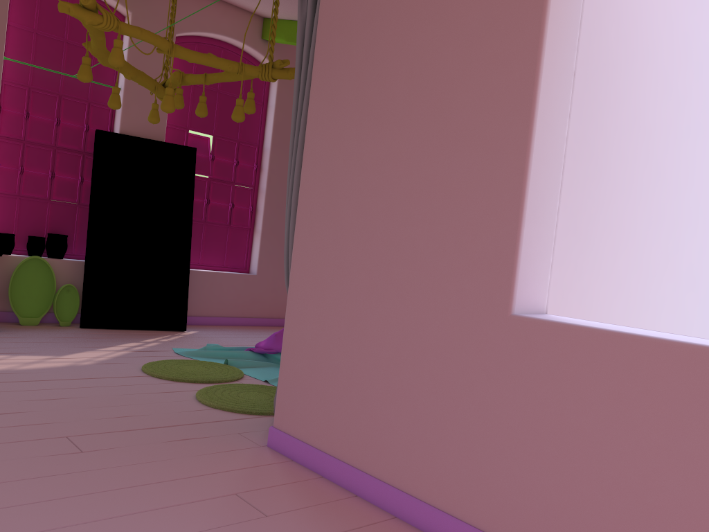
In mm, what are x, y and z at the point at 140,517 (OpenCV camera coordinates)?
(-808, 926, 2324)

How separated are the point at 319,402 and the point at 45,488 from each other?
48.7 inches

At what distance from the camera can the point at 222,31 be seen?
7792 millimetres

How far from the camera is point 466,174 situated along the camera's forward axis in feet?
8.08

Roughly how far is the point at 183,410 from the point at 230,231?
15.6 feet

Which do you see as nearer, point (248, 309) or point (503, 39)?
point (503, 39)

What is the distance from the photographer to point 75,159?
22.9ft

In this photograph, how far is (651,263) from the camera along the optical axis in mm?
3183

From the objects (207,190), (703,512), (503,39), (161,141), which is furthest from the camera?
(207,190)

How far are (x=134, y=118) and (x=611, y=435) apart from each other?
6634 mm

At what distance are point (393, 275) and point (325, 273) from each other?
0.48 meters

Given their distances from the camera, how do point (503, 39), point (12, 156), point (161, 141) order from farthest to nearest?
point (161, 141), point (12, 156), point (503, 39)

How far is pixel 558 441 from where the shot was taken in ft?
6.84

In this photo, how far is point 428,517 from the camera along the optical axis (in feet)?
8.09

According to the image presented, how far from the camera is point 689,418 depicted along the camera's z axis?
178 cm

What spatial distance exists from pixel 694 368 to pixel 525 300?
2.15ft

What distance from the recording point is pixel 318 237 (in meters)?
3.15

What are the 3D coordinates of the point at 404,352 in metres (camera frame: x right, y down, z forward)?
(0.22, 0.34, 2.65)

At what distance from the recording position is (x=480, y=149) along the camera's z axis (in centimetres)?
242

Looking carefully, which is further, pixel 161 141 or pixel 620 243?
pixel 161 141

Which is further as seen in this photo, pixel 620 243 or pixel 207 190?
pixel 207 190

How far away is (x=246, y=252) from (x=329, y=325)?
5722mm

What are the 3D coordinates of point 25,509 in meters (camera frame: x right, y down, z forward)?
(-1.23, 0.88, 2.29)
